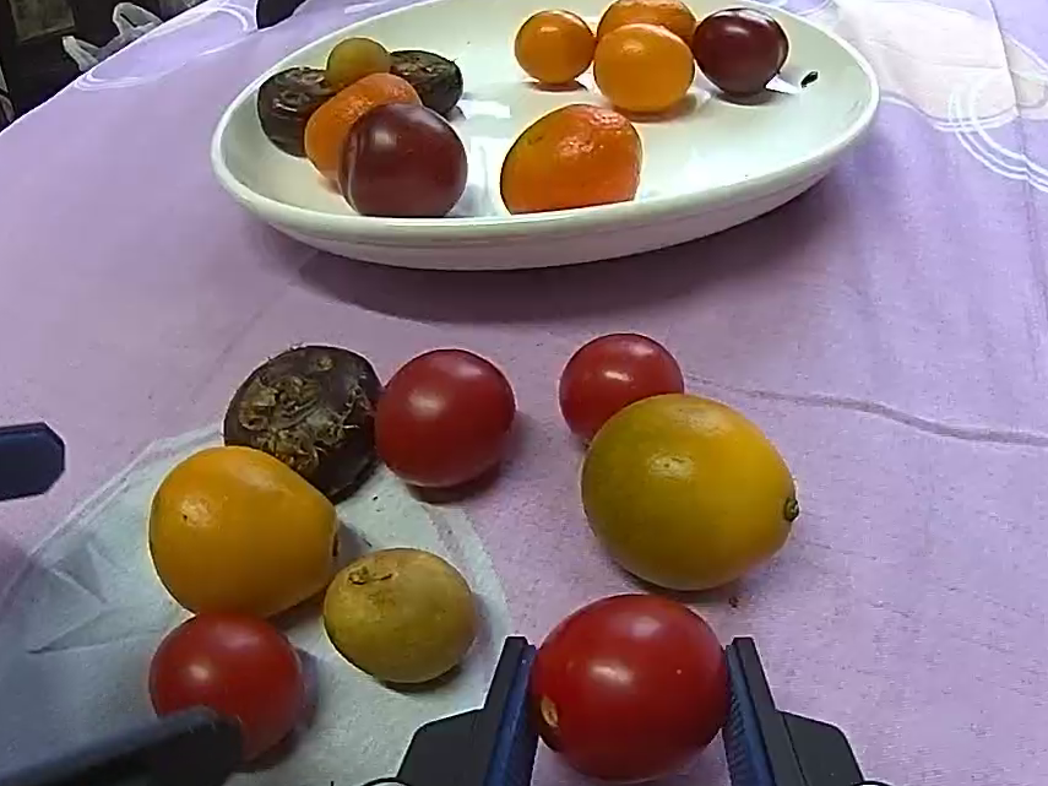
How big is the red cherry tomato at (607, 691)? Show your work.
Physical span ≈ 2.8 cm
Edges: (538, 702), (726, 674)
Span in pixels = √((726 − 538)² + (702 − 674)²) = 190 px
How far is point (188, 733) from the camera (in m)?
0.093
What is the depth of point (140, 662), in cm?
14.2
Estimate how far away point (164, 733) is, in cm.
9.1
